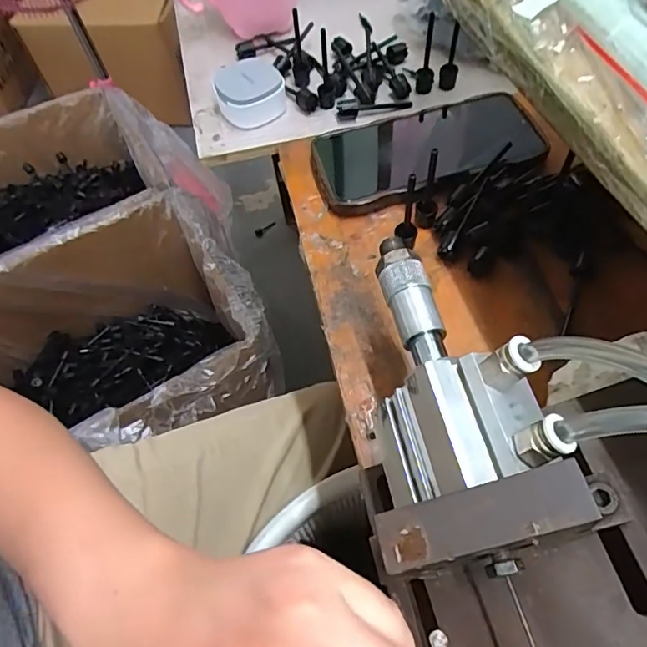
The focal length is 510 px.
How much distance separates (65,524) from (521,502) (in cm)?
18.1

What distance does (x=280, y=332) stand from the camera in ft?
4.233

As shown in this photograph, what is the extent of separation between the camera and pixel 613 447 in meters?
0.222

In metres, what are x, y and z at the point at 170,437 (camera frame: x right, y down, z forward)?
(-0.144, 0.107, 0.476)

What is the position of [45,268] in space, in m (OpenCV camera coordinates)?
(-0.408, -0.081, 0.749)

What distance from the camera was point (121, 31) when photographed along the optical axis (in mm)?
1216

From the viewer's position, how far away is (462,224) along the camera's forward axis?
0.337 metres

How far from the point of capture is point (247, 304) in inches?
25.58

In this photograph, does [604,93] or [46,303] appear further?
[46,303]

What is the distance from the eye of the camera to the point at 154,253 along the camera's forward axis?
820 mm

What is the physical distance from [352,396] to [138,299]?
2.179 ft

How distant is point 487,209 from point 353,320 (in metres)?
0.121

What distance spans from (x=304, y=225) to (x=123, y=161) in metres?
0.793

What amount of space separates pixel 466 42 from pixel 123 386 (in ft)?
2.253

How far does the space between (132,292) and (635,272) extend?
0.739m

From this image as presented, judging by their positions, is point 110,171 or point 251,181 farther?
point 251,181

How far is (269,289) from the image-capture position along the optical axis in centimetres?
129.9

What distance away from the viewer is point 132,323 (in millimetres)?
878

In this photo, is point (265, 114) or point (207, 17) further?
point (207, 17)

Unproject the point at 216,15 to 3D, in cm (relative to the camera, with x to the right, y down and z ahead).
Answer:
(-9.9, -28.4, 47.4)

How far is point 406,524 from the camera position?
0.565 feet

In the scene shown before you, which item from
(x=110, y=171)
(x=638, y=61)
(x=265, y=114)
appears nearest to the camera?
(x=638, y=61)

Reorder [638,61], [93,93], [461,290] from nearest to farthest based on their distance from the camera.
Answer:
[638,61] < [461,290] < [93,93]
